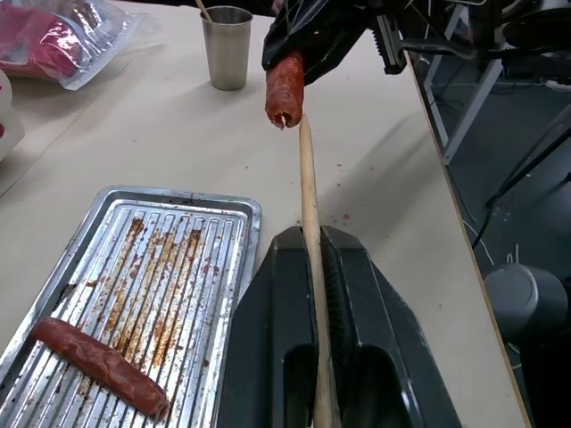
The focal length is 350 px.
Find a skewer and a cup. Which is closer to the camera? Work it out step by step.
Skewer: pixel (309, 201), depth ~ 10.4 cm
Cup: pixel (227, 47), depth ~ 41.6 cm
Compare the depths: 10.4 < 41.6
Answer: skewer
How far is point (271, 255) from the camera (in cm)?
7.6
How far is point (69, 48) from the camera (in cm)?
36.8
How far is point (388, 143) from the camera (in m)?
0.399
